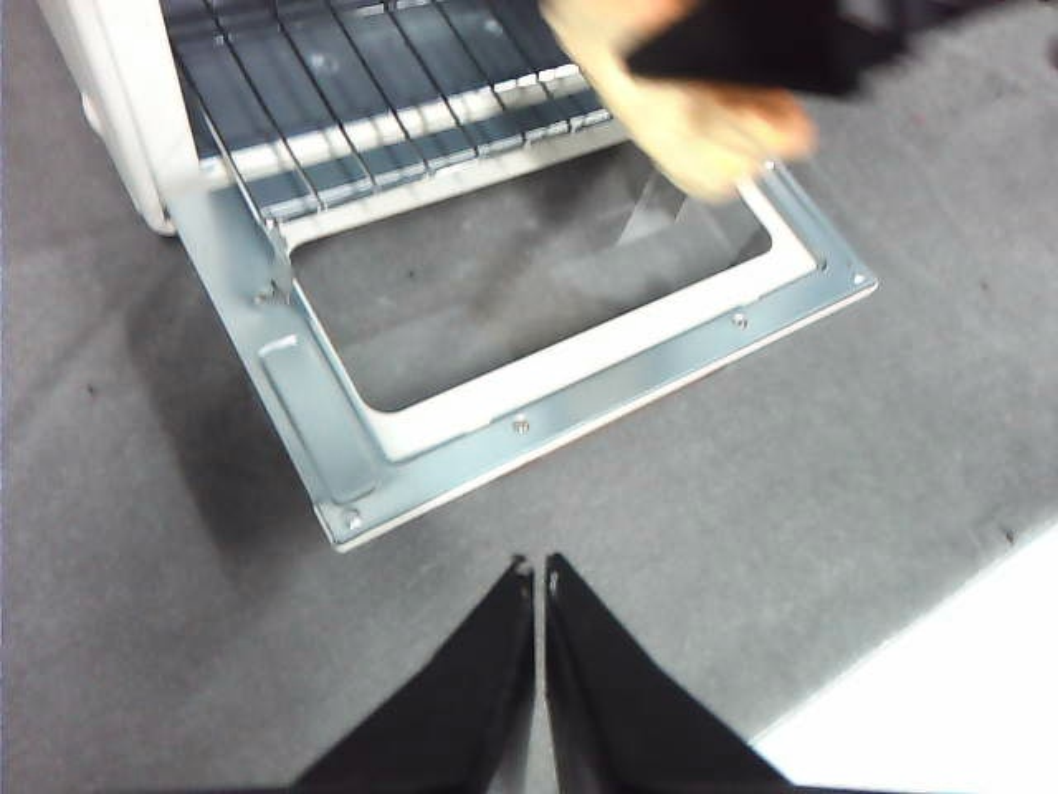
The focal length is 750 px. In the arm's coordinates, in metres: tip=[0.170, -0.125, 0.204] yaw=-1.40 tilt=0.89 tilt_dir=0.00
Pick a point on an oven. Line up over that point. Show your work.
Oven: pixel (453, 277)
Spot straight below the gripper: (447, 698)
Offset right in the picture ≈ -0.009 m
Offset up in the picture ≈ 0.194 m
Picture right, in the arm's axes = (cos(yaw), sin(yaw)) = (cos(-1.40), sin(-1.40)) = (0.170, -0.985)
Picture up, in the arm's axes = (-sin(yaw), cos(yaw)) = (0.985, 0.170)
Move = offset right × picture right + offset up × picture up = -0.009 × (0.170, -0.985) + 0.194 × (0.985, 0.170) = (0.190, 0.042) m
Goal = tip + move = (0.170, -0.125) + (0.190, 0.042) = (0.360, -0.083) m
Distance to move = √(0.190² + 0.042²) = 0.195 m
Already lined up (within 0.02 m)? 0.195 ≥ 0.02, so no
